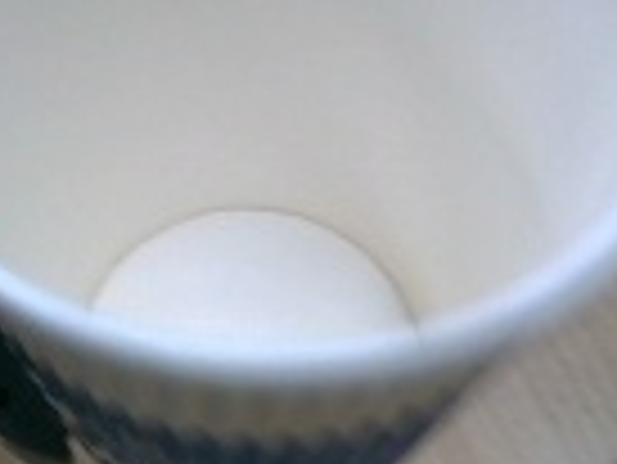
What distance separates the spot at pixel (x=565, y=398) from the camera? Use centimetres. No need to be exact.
26 centimetres.
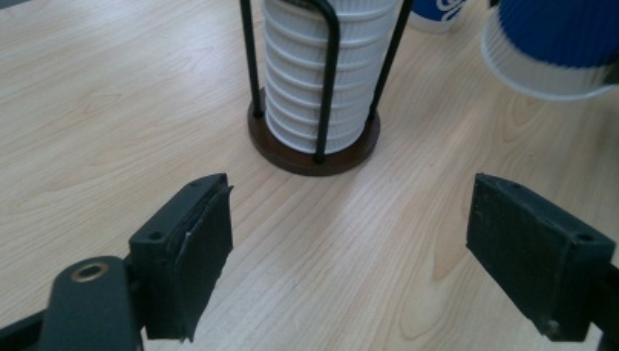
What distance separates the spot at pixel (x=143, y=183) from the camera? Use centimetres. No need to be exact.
23 centimetres.
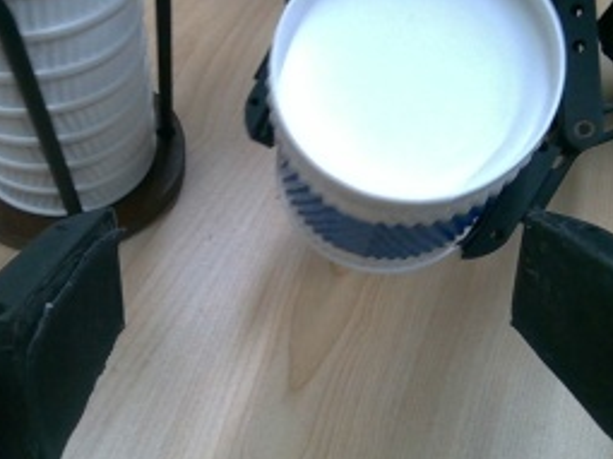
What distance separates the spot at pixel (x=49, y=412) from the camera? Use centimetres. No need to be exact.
7 centimetres.
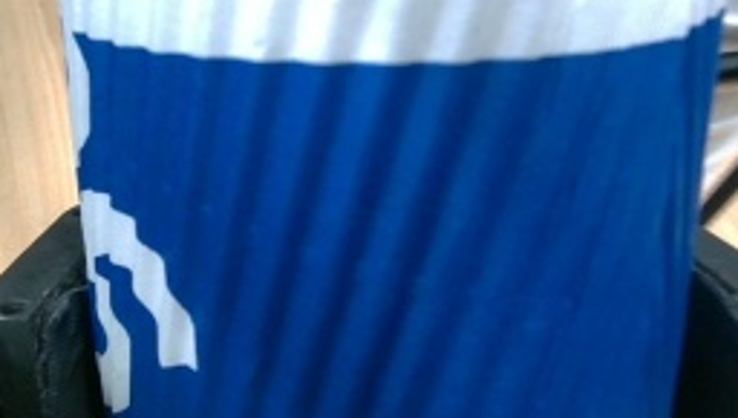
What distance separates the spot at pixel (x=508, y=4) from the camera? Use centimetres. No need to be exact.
4 centimetres.
